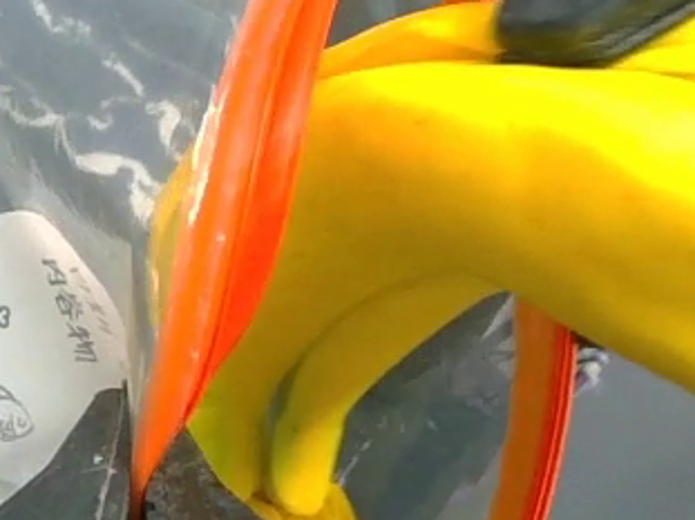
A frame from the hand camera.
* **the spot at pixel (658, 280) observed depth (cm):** 11.3
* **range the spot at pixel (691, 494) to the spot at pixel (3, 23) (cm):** 48.6
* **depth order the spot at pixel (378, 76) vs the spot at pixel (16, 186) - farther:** spot at pixel (16, 186)
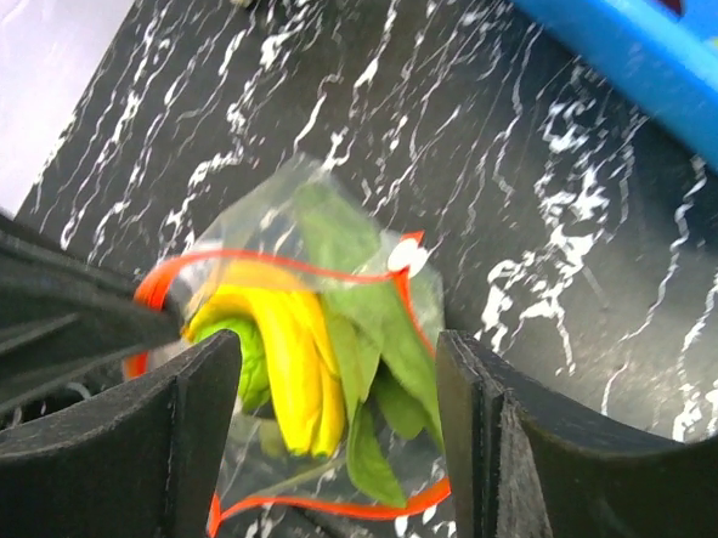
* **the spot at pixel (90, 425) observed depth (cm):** 7.8
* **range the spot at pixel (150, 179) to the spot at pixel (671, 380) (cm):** 50.5
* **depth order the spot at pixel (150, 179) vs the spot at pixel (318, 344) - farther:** spot at pixel (150, 179)
